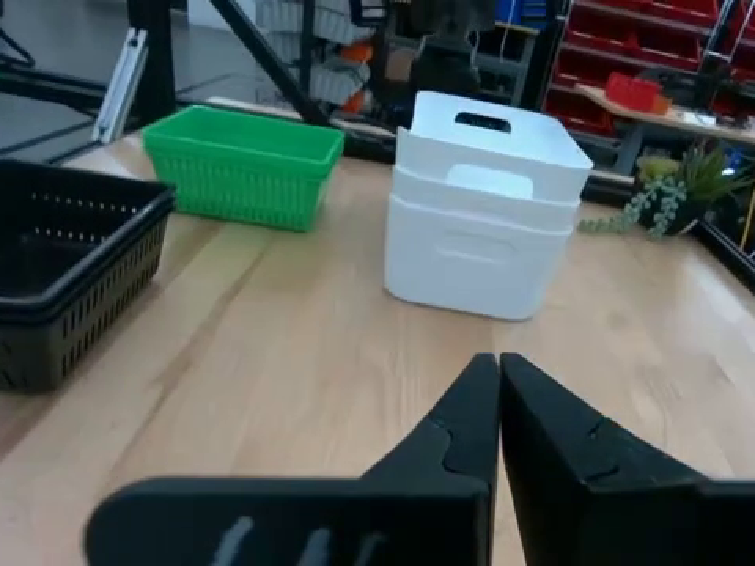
**Question:** Determine whether the green basket @ (247, 164) is narrower than 9 cm.
**Answer:** No

**Question:** Tell which is farther away: the black slotted plastic basket @ (52, 228) or the green basket @ (247, 164).
**Answer:** The green basket

